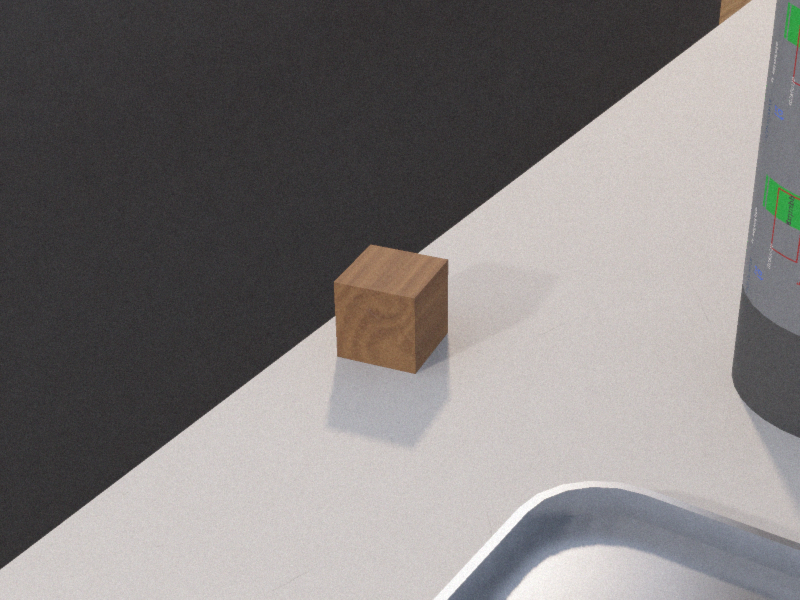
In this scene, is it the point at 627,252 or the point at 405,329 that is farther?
the point at 627,252

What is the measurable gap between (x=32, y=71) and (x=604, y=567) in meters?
0.421

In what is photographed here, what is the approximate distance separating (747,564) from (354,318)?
17.8 centimetres

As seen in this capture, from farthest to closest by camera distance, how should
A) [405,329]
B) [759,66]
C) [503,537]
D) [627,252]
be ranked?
1. [759,66]
2. [627,252]
3. [405,329]
4. [503,537]

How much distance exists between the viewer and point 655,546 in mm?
436

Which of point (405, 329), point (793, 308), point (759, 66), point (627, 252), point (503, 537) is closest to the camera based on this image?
point (503, 537)

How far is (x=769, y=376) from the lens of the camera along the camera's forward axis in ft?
1.613

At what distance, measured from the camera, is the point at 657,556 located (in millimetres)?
432

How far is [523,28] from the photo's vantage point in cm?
115.8

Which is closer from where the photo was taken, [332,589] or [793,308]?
[332,589]

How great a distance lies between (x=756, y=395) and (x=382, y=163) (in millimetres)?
554

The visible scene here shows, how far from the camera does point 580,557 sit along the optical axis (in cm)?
43.2

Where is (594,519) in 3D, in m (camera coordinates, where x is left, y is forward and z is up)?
(-0.063, 0.448, -0.071)

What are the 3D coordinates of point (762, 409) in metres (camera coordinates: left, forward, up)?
(-0.131, 0.500, -0.040)

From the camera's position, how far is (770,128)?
464 millimetres

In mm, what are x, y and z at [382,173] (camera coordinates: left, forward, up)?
(13, 1023, 93)

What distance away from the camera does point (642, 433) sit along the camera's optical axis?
1.622ft

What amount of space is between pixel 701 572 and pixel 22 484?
46.5cm

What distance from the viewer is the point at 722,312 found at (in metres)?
0.568

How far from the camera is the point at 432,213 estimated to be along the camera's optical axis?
1.106 meters

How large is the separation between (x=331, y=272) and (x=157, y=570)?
57.4cm

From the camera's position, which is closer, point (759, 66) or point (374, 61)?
point (759, 66)

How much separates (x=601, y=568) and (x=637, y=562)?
0.012 metres
